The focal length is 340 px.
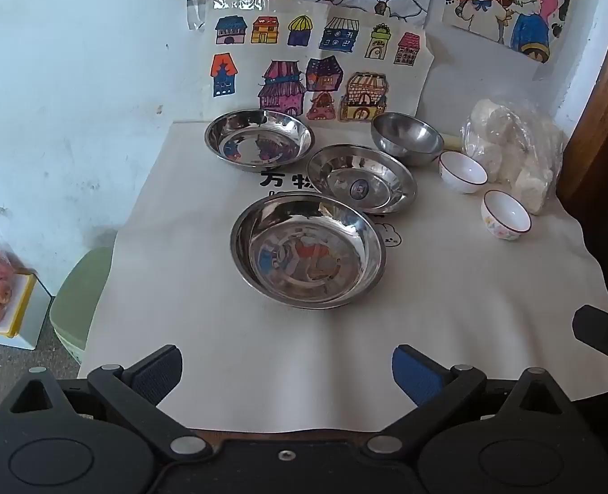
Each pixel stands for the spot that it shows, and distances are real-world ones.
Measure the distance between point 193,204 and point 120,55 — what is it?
0.316 m

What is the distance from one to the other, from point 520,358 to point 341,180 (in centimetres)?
34.1

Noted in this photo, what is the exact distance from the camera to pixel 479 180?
49.9 cm

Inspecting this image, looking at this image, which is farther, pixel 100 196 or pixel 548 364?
pixel 100 196

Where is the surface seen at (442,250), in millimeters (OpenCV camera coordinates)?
(181, 3, 413)

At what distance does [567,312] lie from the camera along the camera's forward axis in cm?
36.4

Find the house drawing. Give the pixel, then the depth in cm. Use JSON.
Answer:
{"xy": [315, 70], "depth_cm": 49.9}

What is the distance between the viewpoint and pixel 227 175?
46.3 centimetres

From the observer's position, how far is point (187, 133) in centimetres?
52.8

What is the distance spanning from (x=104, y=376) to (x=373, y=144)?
22.02 inches

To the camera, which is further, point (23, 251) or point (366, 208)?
point (23, 251)

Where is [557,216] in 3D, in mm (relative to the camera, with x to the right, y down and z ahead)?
(486, -67, 507)

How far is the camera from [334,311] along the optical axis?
0.335m

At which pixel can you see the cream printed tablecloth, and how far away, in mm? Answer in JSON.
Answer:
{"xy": [239, 362], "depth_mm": 290}

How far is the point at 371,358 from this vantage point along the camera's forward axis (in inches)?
12.07

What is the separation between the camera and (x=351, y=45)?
0.470m

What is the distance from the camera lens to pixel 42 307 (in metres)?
0.890

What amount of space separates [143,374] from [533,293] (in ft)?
1.534

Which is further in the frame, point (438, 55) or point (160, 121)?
point (160, 121)
